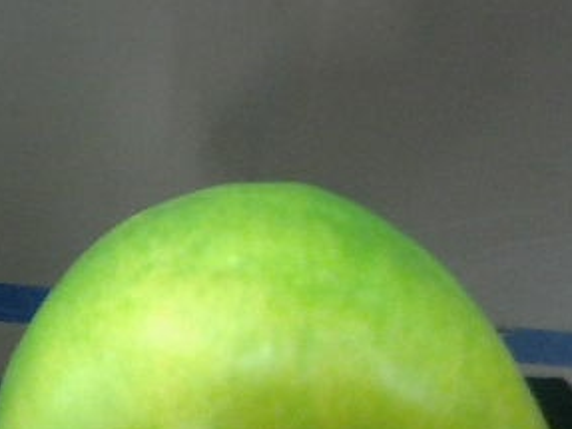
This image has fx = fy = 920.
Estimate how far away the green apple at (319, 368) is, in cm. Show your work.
True size: about 7.2 cm
Endpoints: (8, 368), (517, 368)
Size in pixels = 517 - 8 = 509 px
Distance = focal length * true size / size in pixels = 920 * 7.2 / 509 = 13.0 cm
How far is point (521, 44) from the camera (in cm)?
24.5
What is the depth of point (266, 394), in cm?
11.8
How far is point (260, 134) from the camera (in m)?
0.239
